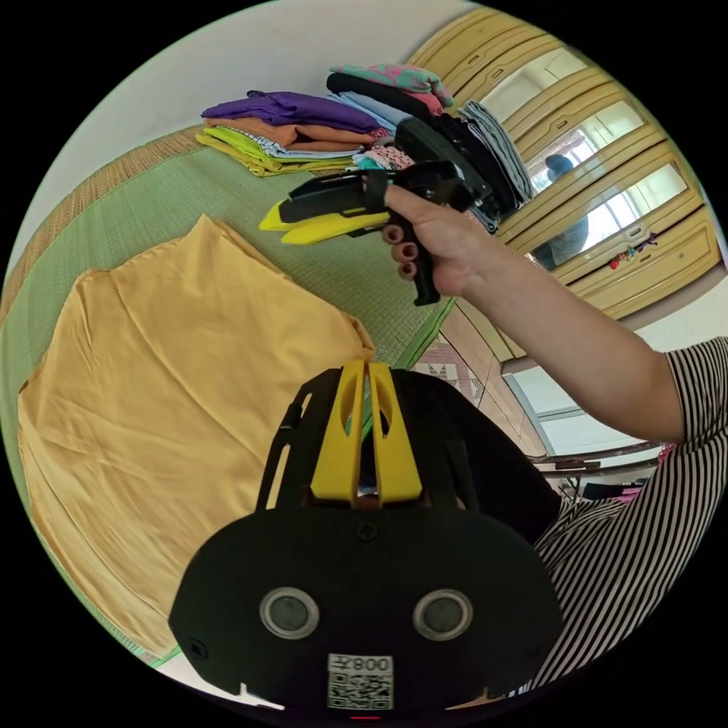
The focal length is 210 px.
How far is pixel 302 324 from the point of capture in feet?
0.731

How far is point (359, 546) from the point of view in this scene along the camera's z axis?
44 millimetres

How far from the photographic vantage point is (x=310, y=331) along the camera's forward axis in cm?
22.5

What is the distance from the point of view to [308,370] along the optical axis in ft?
0.704

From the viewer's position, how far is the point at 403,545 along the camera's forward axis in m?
0.044

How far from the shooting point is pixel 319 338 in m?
0.226
